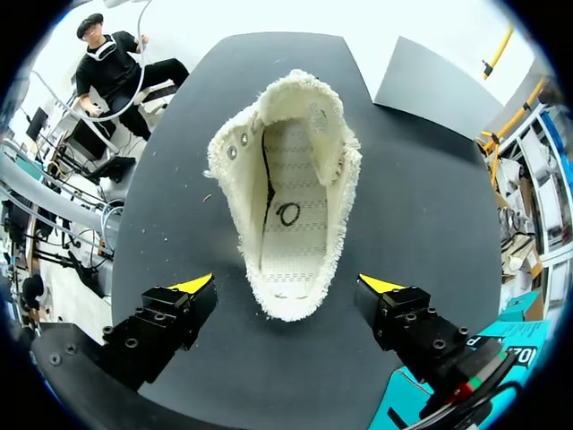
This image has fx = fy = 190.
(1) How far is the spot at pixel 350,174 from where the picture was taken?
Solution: 10.9 centimetres.
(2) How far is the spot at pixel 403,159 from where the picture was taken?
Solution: 22.5 centimetres.
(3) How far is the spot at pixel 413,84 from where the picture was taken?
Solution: 19.8 centimetres.
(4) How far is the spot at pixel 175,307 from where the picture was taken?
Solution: 6.3 centimetres.
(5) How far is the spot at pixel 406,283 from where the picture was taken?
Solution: 17.4 centimetres.
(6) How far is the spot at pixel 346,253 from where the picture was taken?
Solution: 18.8 centimetres.
